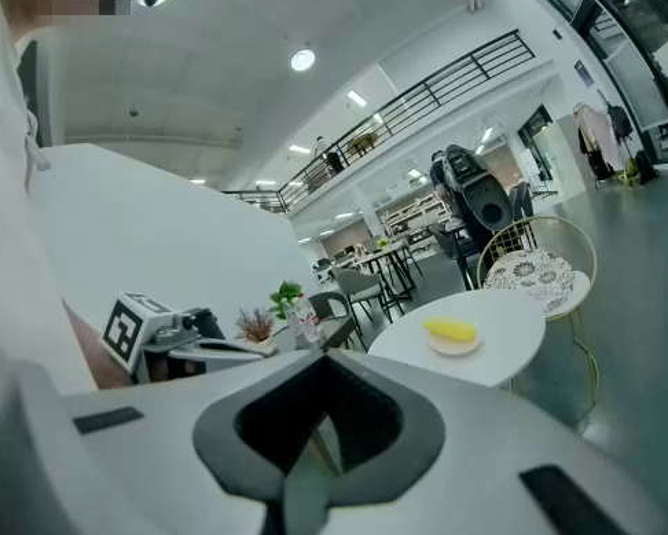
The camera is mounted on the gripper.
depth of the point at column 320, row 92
approximately 398.7 cm
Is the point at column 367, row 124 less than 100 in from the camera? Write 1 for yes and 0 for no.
0
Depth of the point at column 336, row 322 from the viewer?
approximately 115.1 cm
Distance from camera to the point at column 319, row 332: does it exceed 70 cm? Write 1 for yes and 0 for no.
1
